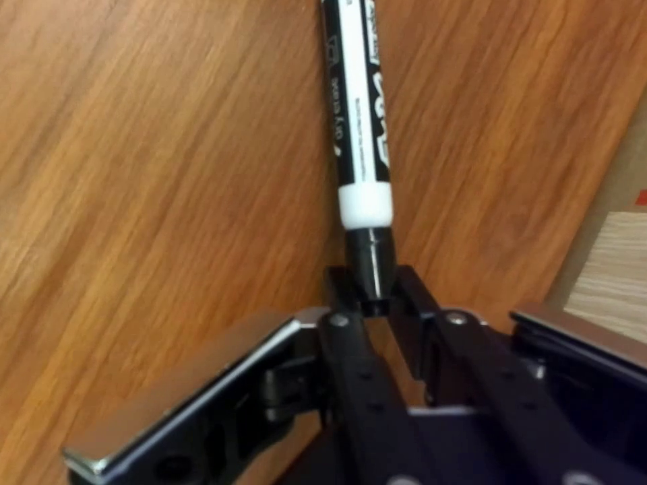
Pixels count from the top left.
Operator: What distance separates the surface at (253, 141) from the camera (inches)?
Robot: Roughly 6.7 inches from the viewpoint.
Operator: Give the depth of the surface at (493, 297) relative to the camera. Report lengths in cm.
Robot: Maybe 20.2 centimetres.
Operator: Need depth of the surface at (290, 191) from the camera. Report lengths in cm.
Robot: I'd say 17.6 centimetres.
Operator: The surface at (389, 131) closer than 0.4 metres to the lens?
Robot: yes
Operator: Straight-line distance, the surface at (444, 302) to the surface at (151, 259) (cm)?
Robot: Looks like 11.1 centimetres.
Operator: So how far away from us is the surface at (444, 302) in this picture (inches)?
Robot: It's roughly 7.7 inches from the lens.
